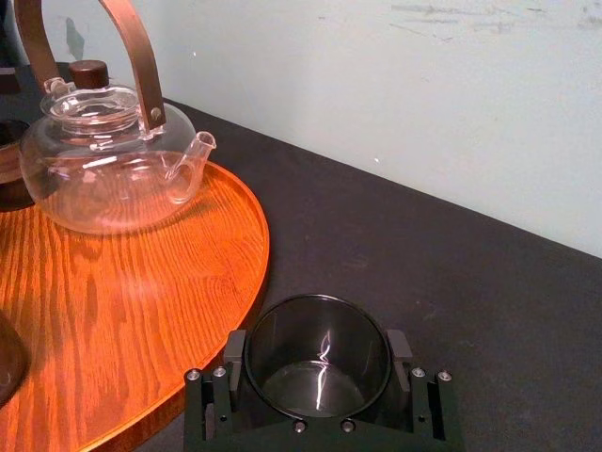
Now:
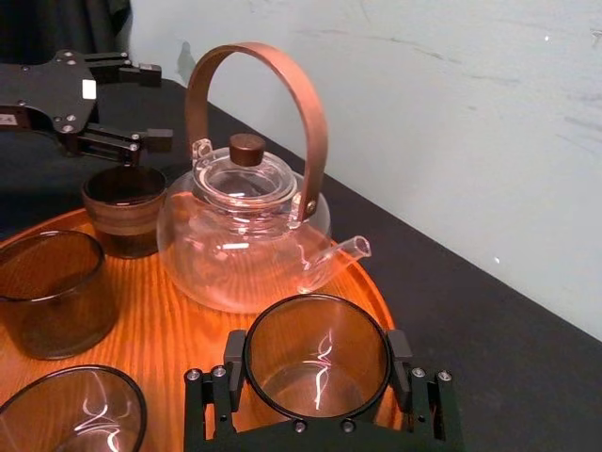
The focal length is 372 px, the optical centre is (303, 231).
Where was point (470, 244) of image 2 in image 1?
[352, 151]
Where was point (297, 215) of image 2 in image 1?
[143, 123]
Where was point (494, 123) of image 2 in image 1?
[341, 28]
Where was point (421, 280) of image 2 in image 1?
[306, 186]
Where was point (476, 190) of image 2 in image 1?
[344, 97]
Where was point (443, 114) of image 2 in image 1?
[300, 30]
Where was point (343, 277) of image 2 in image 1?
[225, 191]
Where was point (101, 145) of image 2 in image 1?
out of view
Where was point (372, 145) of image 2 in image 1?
[252, 78]
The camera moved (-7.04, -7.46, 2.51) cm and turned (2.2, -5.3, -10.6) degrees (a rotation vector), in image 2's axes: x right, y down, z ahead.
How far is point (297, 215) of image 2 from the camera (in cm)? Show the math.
In image 1: (143, 123)
Lens distortion: small
Without the rotation = (143, 123) rotated by (-2.2, 5.3, 10.6) degrees = (204, 118)
Shift in y = 118 - 215 = -97 px
Pixels from centre = 118 - 231 = -113 px
Depth = (focal length * move down - pixels from centre * move ahead) / shift = (372 * (-7.46) - (-113) * 2.51) / (-97) = (-2775.12 - (-283.63)) / (-97) = -2491.49 / (-97) = 25.7 cm
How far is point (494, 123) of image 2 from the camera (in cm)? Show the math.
In image 1: (341, 28)
Lens distortion: small
Without the rotation = (341, 28) rotated by (-2.2, 5.3, 10.6) degrees = (411, 56)
Shift in x = 411 - 494 = -83 px
Pixels from centre = 411 - 303 = 108 px
Depth = (focal length * move right - pixels from centre * move ahead) / shift = (372 * (-7.04) - 108 * 2.51) / (-83) = (-2618.88 - 271.08) / (-83) = -2889.96 / (-83) = 34.8 cm
